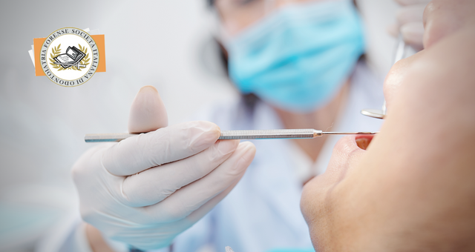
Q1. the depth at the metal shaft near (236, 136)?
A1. 15.9 centimeters

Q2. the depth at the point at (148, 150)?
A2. 16.7 centimeters

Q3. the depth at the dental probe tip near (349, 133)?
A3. 16.1 centimeters

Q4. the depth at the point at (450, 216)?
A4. 9.9 centimeters

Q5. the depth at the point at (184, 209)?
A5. 18.1 centimeters

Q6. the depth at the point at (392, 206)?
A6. 11.0 centimeters

